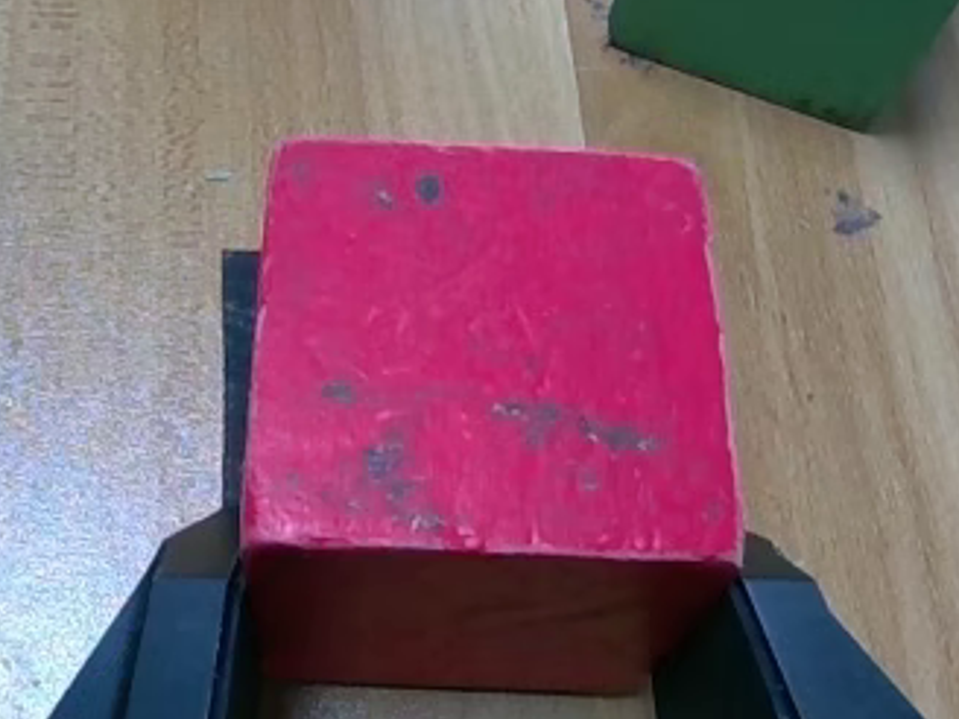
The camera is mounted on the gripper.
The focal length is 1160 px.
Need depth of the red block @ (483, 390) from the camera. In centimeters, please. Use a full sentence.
From the viewpoint of this photo, the red block @ (483, 390) is 9.7 cm away.

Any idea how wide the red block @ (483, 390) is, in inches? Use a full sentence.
The breadth of the red block @ (483, 390) is about 1.6 in.

